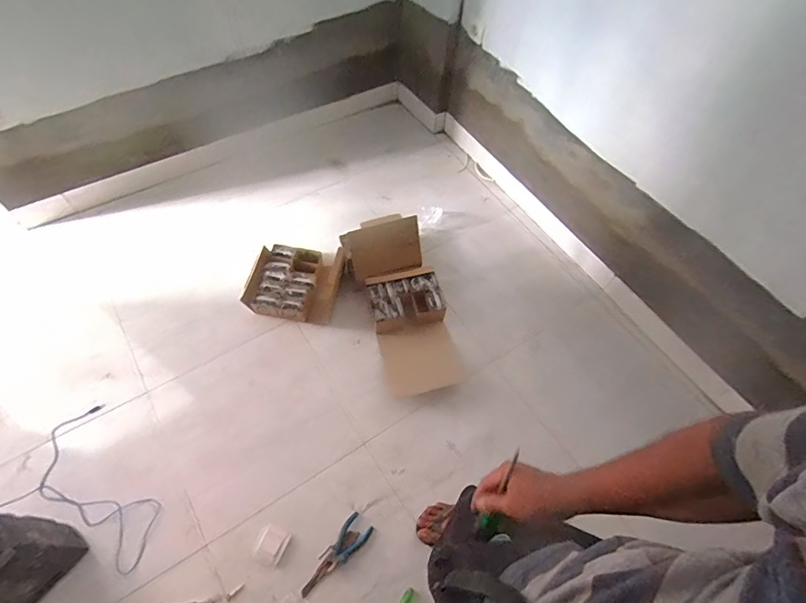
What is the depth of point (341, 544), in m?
1.142
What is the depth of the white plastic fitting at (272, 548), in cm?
117.0
